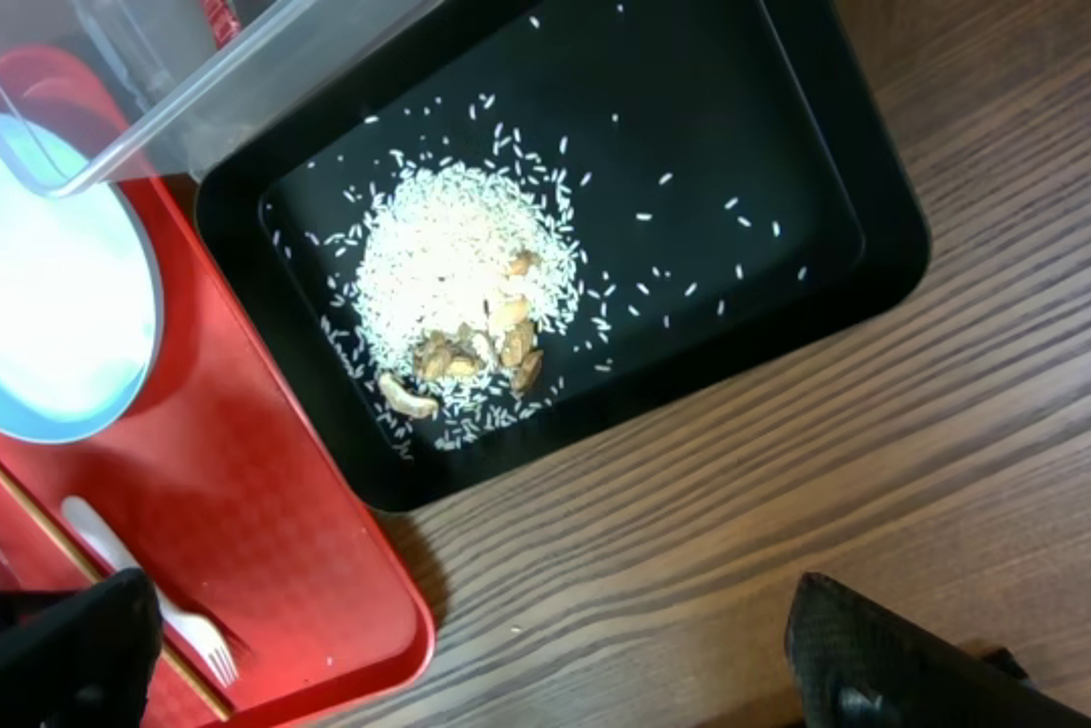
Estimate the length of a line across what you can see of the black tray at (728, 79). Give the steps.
Actual span ≈ 27.7 cm
Edges: (258, 329), (859, 74)
Span in the image = √((859 − 258)² + (329 − 74)²) = 653 px
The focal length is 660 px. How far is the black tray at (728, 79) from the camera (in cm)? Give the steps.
Distance from the camera = focal length × actual span / span in the image = 660 × 27.7 / 653 = 28.0 cm
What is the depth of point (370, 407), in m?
0.353
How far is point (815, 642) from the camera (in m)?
0.088
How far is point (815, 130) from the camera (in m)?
0.269
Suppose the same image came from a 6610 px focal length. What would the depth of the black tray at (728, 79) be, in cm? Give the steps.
Distance from the camera = focal length × actual span / span in the image = 6610 × 27.7 / 653 = 280.4 cm
